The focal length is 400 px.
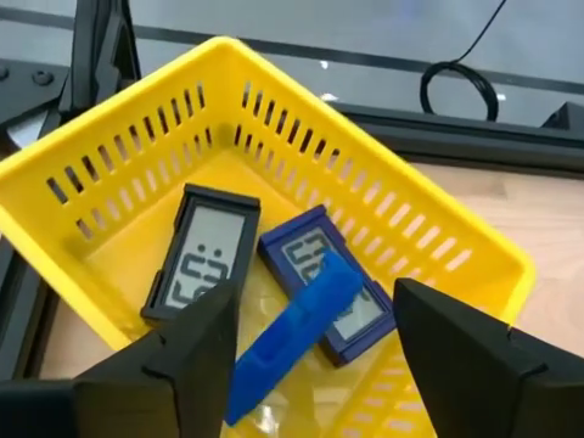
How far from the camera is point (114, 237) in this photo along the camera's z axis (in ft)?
0.557

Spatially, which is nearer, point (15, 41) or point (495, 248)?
point (495, 248)

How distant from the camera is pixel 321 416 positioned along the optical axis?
0.497 ft

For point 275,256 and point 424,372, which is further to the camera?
point 275,256

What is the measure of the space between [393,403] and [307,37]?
1.616 metres

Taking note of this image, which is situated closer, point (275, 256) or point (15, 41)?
point (275, 256)

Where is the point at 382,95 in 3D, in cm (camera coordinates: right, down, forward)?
(32.9, -44.9, 144.8)

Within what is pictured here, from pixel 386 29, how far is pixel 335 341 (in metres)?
1.748

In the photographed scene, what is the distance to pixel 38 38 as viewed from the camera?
1.416m

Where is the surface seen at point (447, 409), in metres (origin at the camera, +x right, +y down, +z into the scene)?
(0.031, 0.039, 0.080)

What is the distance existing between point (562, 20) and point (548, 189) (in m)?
2.169

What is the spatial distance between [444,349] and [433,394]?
0.013 meters

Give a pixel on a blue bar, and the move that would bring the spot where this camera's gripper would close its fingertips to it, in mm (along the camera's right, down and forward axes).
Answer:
[293,335], offset (-6, 16, 14)

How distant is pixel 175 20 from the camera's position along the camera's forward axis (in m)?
1.508

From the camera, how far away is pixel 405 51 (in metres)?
1.591

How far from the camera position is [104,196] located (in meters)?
0.155

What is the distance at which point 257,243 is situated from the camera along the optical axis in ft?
0.543

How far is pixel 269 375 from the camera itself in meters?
0.121
